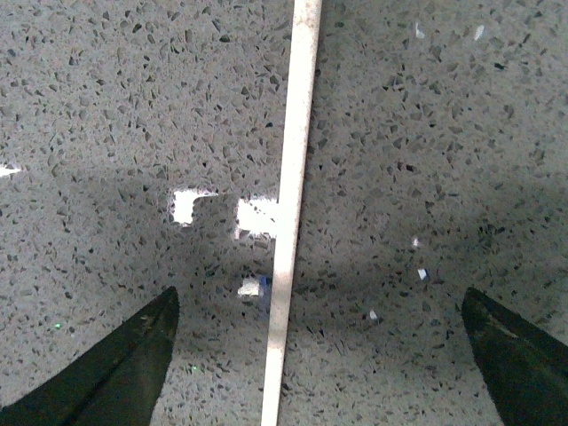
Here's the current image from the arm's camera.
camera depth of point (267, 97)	102 mm.
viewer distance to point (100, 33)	102 mm.
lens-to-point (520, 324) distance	82 mm.
